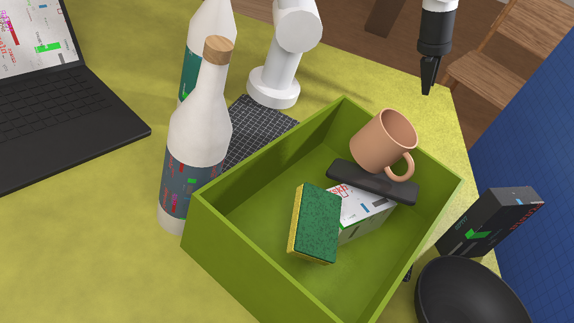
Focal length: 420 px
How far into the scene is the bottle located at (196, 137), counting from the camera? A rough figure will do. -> 49 cm
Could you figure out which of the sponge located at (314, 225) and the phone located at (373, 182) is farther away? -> The phone
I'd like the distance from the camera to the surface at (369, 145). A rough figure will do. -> 67 cm
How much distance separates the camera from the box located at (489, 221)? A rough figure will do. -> 66 cm
